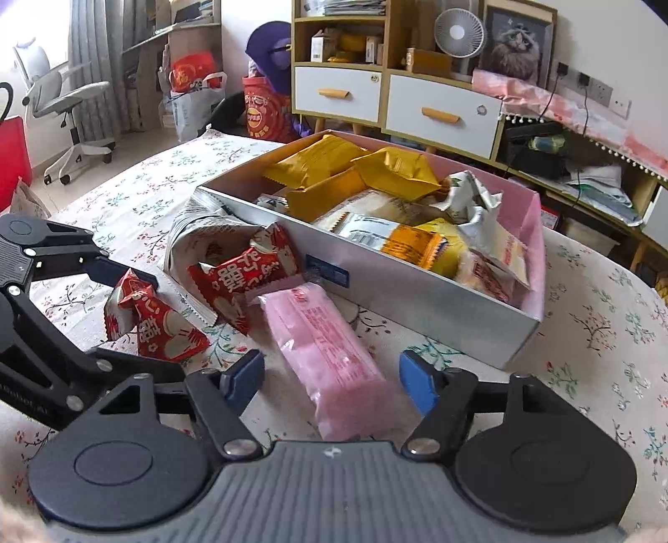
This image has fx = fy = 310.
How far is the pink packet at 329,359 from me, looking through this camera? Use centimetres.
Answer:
About 12.4 cm from the camera.
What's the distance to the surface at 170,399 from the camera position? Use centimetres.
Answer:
Close to 7.7 cm.
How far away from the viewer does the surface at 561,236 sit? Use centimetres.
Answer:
28.2 cm from the camera.
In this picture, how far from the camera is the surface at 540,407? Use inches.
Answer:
Roughly 2.7 in from the viewpoint.
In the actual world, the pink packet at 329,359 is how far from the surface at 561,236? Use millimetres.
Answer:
About 321 mm.
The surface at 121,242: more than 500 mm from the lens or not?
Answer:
no
